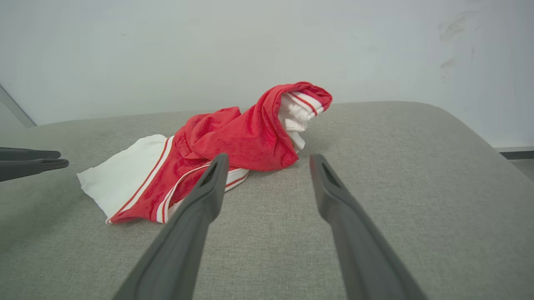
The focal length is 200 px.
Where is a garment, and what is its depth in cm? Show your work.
Pixel: (138, 186)
Edges: (99, 205), (331, 98)
Apparent span = √((331 - 99)² + (205 - 98)²) = 255 px
Physical span ≈ 32.5 cm
Distance from the camera = focal length · physical span / apparent span = 200 · 32.5 / 255 = 25.5 cm
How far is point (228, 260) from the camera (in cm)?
19.8
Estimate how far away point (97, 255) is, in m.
0.21
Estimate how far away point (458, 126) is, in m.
0.35
